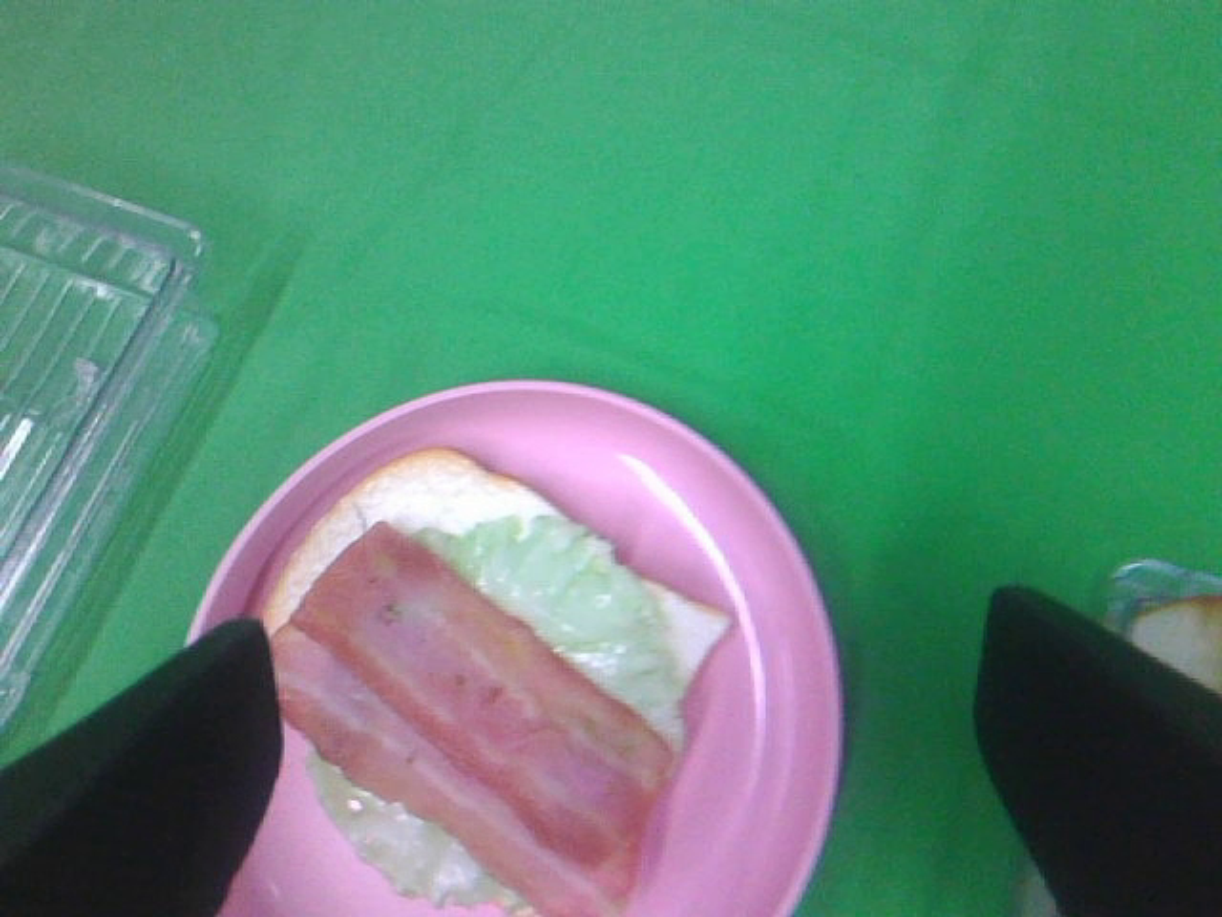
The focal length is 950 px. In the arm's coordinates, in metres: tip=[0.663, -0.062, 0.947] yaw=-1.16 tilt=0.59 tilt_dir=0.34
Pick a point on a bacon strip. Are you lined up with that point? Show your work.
Bacon strip: pixel (524, 730)
Going straight down, the gripper lands at: (567, 654)
Offset right in the picture ≈ -0.013 m
Offset up in the picture ≈ -0.023 m
Picture right, in the arm's axes = (cos(yaw), sin(yaw)) = (cos(-1.16), sin(-1.16)) = (0.399, -0.917)
Picture up, in the arm's axes = (-sin(yaw), cos(yaw)) = (0.917, 0.399)
Move = offset right × picture right + offset up × picture up = -0.013 × (0.399, -0.917) + (-0.023) × (0.917, 0.399) = (-0.026, 0.003) m
Goal = tip + move = (0.663, -0.062) + (-0.026, 0.003) = (0.637, -0.059) m
Distance to move = √((-0.026)² + 0.003²) = 0.026 m
Lined up (within 0.02 m)? 0.026 ≥ 0.02, so no
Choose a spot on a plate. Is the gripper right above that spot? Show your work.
Plate: pixel (745, 812)
Going straight down, the gripper lands at: (567, 654)
Offset right in the picture ≈ 0.057 m
Offset up in the picture ≈ -0.049 m
Picture right, in the arm's axes = (cos(yaw), sin(yaw)) = (cos(-1.16), sin(-1.16)) = (0.399, -0.917)
Picture up, in the arm's axes = (-sin(yaw), cos(yaw)) = (0.917, 0.399)
Move = offset right × picture right + offset up × picture up = 0.057 × (0.399, -0.917) + (-0.049) × (0.917, 0.399) = (-0.022, -0.072) m
Goal = tip + move = (0.663, -0.062) + (-0.022, -0.072) = (0.641, -0.134) m
Distance to move = √((-0.022)² + (-0.072)²) = 0.075 m
Lined up (within 0.02 m)? 0.075 ≥ 0.02, so no
